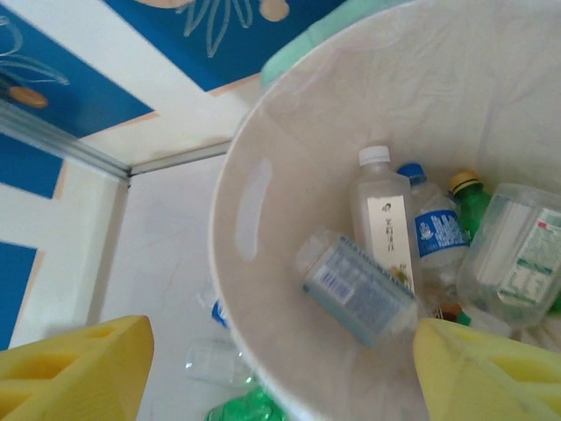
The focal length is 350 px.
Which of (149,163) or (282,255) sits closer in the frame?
(282,255)

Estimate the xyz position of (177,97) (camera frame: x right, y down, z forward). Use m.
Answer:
(-0.178, -0.198, 0.602)

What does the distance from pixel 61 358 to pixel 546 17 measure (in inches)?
10.39

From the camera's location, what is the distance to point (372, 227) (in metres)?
0.324

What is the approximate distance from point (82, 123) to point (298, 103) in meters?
0.606

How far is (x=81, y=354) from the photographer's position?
69mm

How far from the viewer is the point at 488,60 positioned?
0.238 meters

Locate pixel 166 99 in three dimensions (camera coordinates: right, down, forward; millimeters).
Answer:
(-200, -197, 610)

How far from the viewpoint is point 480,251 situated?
283 millimetres

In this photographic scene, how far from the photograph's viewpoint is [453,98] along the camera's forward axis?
11.40 inches

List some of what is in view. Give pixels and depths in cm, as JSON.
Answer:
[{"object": "bin", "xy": [289, 158], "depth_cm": 30.6}]

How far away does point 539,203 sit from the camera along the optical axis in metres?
0.249

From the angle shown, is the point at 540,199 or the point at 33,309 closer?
the point at 540,199

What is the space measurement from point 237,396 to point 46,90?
616mm

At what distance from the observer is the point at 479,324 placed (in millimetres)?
286

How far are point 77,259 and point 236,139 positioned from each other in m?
0.686

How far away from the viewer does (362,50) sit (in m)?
0.254

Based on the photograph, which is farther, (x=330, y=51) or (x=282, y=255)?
(x=282, y=255)
